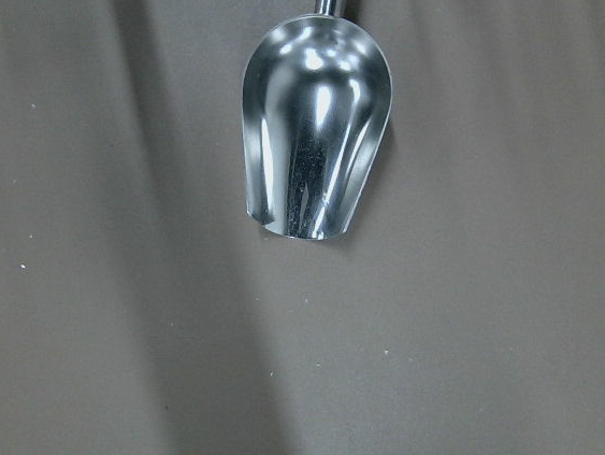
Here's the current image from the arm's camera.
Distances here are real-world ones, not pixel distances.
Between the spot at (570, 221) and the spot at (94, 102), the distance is 35.0 cm.
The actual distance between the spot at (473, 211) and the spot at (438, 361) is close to 11.1 cm.
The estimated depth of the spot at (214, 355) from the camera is 36.6 cm.
